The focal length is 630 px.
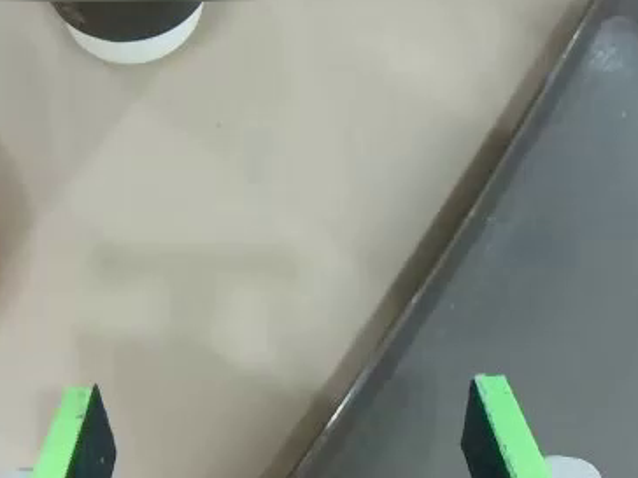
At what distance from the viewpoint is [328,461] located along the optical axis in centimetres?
24.6

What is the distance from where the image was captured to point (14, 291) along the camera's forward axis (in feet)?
0.757

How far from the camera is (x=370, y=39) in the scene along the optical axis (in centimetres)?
26.9

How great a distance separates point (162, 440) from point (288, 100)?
147 mm

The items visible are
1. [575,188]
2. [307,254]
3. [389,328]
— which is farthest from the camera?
[575,188]

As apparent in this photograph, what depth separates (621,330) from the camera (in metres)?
0.277

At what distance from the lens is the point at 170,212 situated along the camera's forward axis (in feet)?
0.806

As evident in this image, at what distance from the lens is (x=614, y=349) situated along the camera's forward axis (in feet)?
0.904

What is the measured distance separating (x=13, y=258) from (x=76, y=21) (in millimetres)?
95

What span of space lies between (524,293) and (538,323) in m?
0.015

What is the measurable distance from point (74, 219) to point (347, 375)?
4.93 inches

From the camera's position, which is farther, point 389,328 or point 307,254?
point 307,254

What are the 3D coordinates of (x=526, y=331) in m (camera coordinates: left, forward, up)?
(-0.091, 0.267, -0.042)

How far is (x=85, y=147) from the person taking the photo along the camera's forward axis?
0.791ft

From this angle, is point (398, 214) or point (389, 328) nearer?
point (389, 328)

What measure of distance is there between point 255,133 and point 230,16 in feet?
0.175

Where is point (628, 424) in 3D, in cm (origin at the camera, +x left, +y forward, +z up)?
(-14.8, 27.4, -9.2)

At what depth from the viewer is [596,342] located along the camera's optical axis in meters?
0.274

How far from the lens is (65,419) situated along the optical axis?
0.374 ft

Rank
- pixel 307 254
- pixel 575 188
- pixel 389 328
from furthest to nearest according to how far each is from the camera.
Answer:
pixel 575 188, pixel 307 254, pixel 389 328

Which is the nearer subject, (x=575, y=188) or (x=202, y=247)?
(x=202, y=247)

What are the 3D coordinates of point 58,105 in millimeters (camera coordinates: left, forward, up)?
(107, 240, 53)

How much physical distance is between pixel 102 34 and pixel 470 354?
7.63 inches
